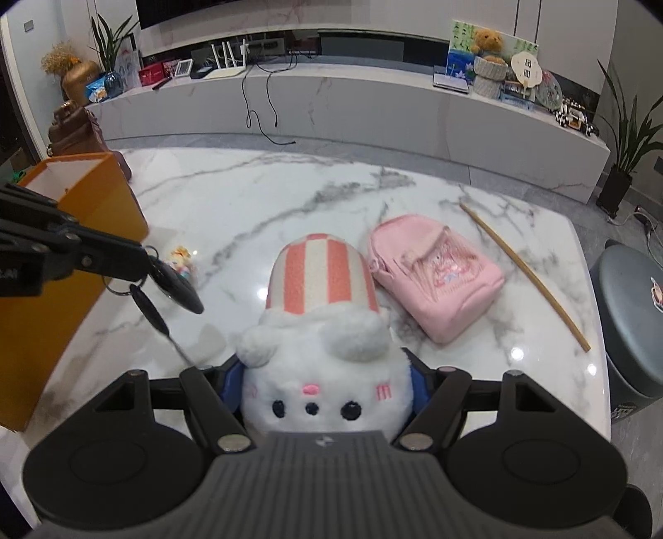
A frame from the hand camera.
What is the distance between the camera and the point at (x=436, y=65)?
About 43.5 inches.
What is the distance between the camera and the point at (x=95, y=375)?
About 8.6 inches.
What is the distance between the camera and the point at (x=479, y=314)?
About 9.1 inches.
